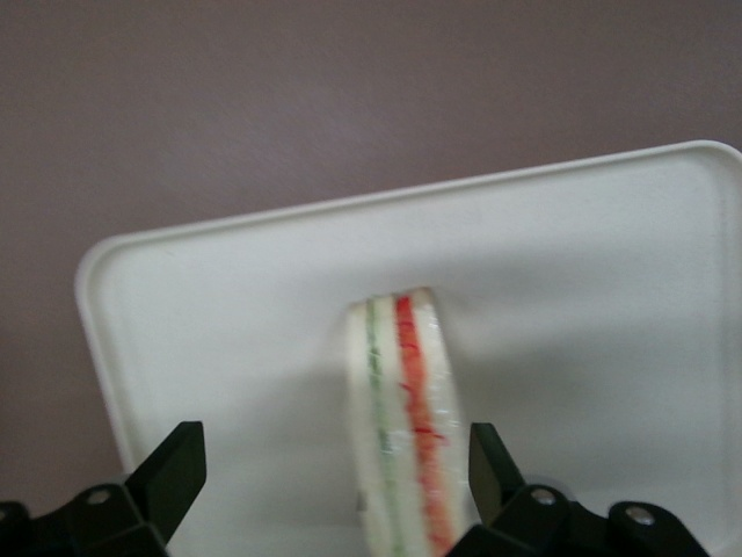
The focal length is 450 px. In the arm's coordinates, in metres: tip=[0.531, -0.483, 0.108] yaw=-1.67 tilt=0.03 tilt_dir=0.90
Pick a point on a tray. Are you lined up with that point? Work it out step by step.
Tray: at (583, 277)
Going straight down, the gripper lands at: (351, 378)
Offset right in the image ≈ 0.131 m
Offset up in the image ≈ 0.040 m
Image right, in the arm's axes = (cos(yaw), sin(yaw)) = (cos(-1.67), sin(-1.67)) = (-0.099, -0.995)
Image up, in the arm's axes = (-sin(yaw), cos(yaw)) = (0.995, -0.099)
Move = offset right * image right + offset up * image up = 0.131 * (-0.099, -0.995) + 0.040 * (0.995, -0.099) = (0.027, -0.134) m
New position = tip + move = (0.531, -0.483) + (0.027, -0.134) = (0.558, -0.617) m
Length of the move = sqrt(0.027^2 + (-0.134)^2) = 0.137 m
Lined up (within 0.02 m)? 0.137 >= 0.02, so no
